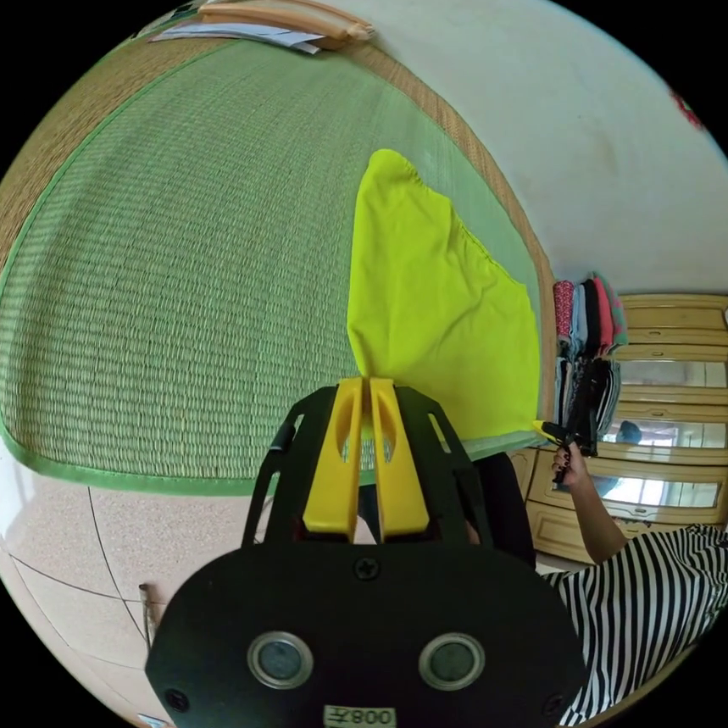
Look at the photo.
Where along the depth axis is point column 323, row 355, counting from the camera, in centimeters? 19.6
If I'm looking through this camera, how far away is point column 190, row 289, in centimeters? 13.3
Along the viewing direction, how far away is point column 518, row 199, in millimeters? 804
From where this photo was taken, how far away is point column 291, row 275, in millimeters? 183
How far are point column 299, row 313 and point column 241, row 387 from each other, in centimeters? 7.4
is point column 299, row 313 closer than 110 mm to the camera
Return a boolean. false
